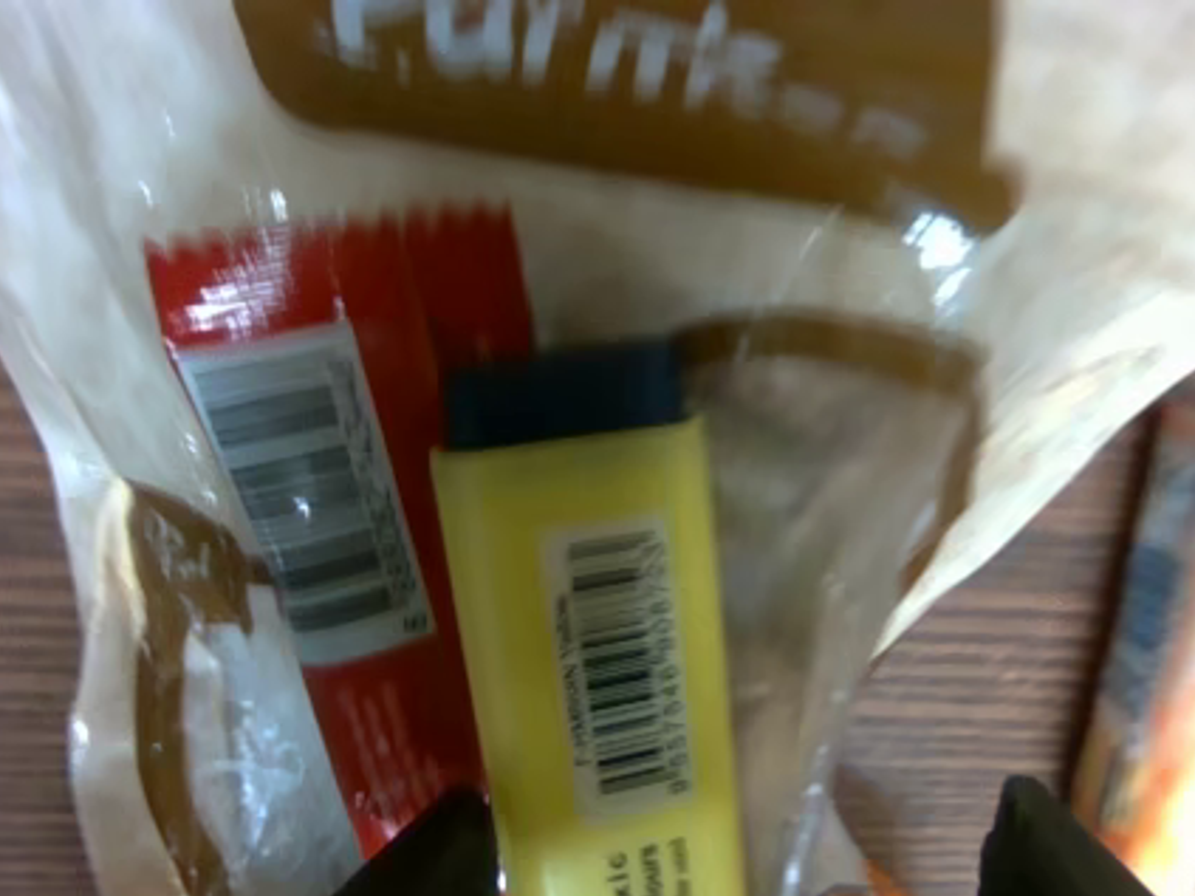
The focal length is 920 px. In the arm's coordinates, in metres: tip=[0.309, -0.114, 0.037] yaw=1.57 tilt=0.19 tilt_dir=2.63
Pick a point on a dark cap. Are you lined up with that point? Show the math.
Dark cap: at (563, 397)
Spot straight below the gripper: (701, 826)
Gap right in the picture ~ -0.013 m
Gap up in the picture ~ 0.045 m
Picture right, in the arm's axes = (cos(yaw), sin(yaw)) = (cos(1.57), sin(1.57)) = (0.001, 1.000)
Picture up, in the arm's axes = (-sin(yaw), cos(yaw)) = (-1.000, 0.001)
Move = gap right * picture right + gap up * picture up = -0.013 * (0.001, 1.000) + 0.045 * (-1.000, 0.001) = (-0.045, -0.013) m
Target = tip + move = (0.309, -0.114) + (-0.045, -0.013) = (0.264, -0.127) m
Length of the move = sqrt((-0.045)**2 + (-0.013)**2) = 0.047 m
Lined up (within 0.02 m)? 0.047 >= 0.02, so no
